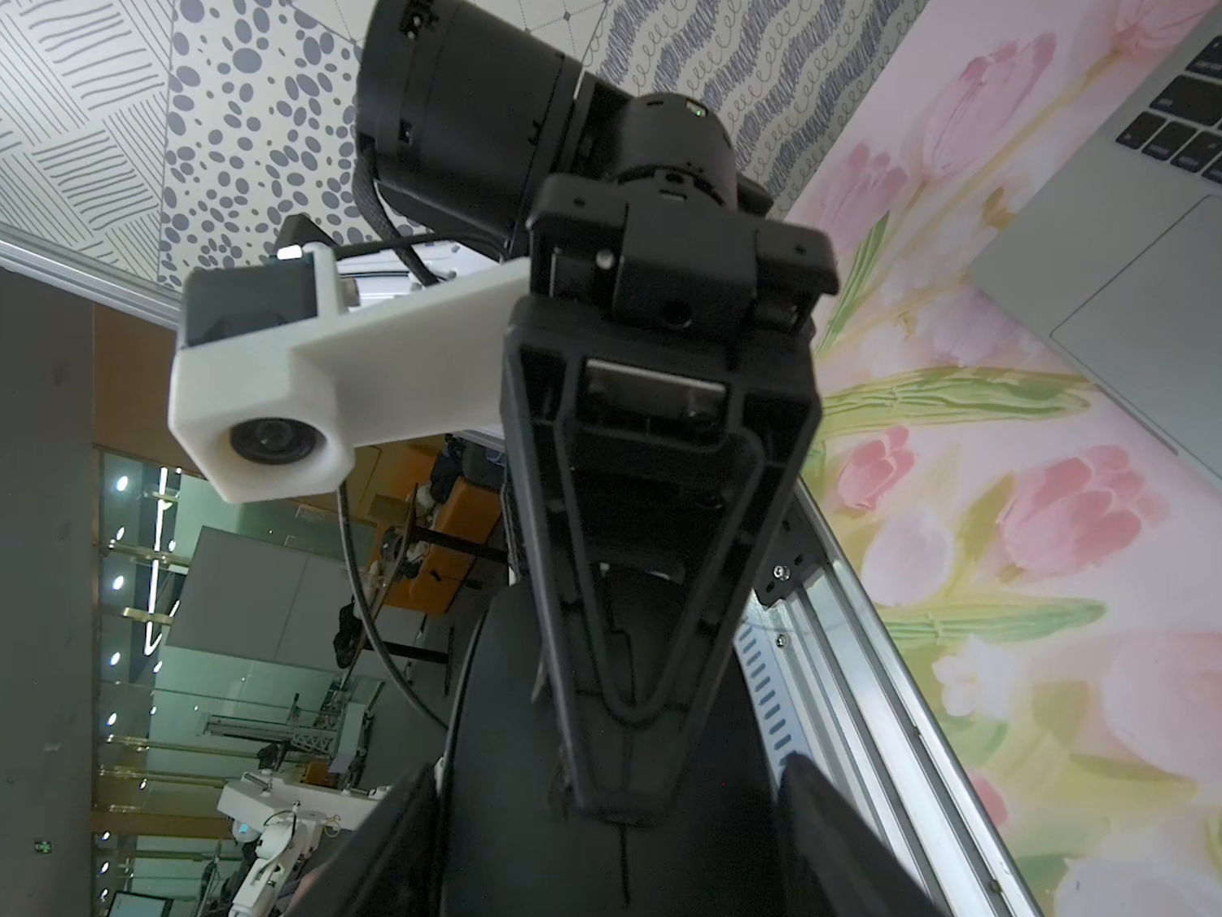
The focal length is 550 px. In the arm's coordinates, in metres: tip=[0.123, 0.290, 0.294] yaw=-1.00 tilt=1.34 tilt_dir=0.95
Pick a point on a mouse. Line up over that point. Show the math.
Mouse: pixel (592, 897)
Where the gripper would land: (607, 789)
Offset right in the picture ~ 0.002 m
Offset up in the picture ~ -0.015 m
Picture right, in the arm's axes = (cos(yaw), sin(yaw)) = (cos(-1.00), sin(-1.00)) = (0.540, -0.841)
Picture up, in the arm's axes = (-sin(yaw), cos(yaw)) = (0.841, 0.540)
Move = offset right * picture right + offset up * picture up = 0.002 * (0.540, -0.841) + (-0.015) * (0.841, 0.540) = (-0.012, -0.010) m
New position = tip + move = (0.123, 0.290) + (-0.012, -0.010) = (0.111, 0.280) m
Distance to move = sqrt((-0.012)**2 + (-0.010)**2) = 0.016 m
Lined up to begin with (within 0.02 m)? 0.016 < 0.02, so yes
